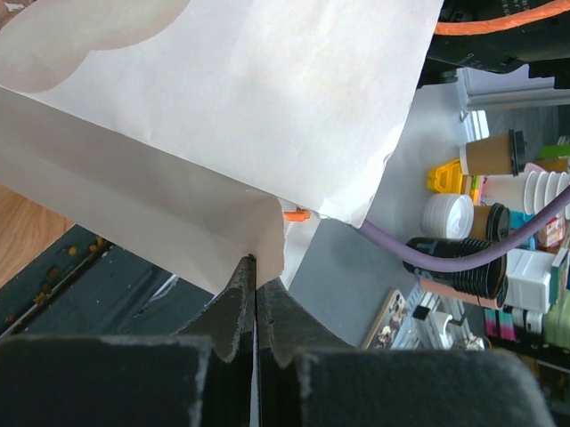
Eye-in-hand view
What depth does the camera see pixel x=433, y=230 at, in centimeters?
69.4 cm
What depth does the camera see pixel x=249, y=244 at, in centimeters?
14.1 cm
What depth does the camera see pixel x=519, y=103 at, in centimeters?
76.8 cm
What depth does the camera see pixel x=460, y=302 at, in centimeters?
86.4 cm
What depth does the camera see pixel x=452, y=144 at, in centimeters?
78.7 cm
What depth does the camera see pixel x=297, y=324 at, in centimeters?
8.2 cm
